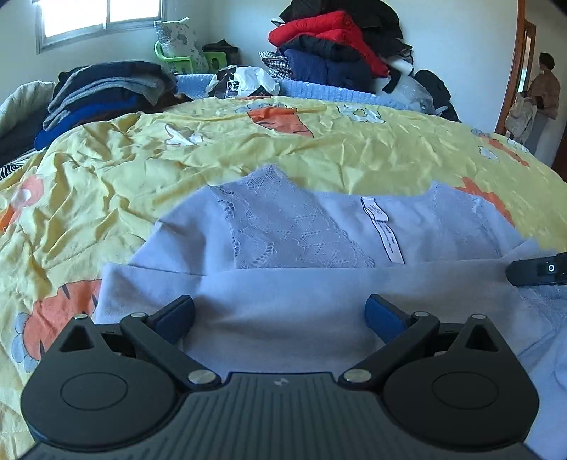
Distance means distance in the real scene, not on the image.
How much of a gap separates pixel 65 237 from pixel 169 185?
10.8 centimetres

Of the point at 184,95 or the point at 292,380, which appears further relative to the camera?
the point at 184,95

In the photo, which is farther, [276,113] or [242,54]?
[242,54]

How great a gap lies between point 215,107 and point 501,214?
488 mm

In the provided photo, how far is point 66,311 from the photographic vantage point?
0.125m

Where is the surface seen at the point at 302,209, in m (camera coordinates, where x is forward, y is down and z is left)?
(0.201, -0.020, -0.017)

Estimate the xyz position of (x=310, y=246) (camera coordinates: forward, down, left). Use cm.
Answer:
(17.7, 0.7, -2.0)

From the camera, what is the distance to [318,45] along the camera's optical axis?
1.103 meters

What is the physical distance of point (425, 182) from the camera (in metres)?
0.267

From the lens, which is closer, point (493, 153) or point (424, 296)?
point (424, 296)

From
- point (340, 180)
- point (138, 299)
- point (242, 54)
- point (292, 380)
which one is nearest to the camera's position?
point (292, 380)

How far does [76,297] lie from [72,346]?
0.093m

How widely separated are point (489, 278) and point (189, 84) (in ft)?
2.872

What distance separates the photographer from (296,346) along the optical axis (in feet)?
0.403

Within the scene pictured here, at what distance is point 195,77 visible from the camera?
2.278 feet

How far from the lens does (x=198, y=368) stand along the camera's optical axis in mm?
63

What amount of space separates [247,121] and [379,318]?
34.8cm

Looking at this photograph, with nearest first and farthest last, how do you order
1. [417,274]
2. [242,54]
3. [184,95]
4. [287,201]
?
[417,274] → [287,201] → [184,95] → [242,54]

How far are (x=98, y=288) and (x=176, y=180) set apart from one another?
125 millimetres

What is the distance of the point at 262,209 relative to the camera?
193 mm

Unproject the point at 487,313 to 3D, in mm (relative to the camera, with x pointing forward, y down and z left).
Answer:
(136, 54, -143)

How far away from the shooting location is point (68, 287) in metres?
0.138

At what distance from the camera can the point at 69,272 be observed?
147 mm
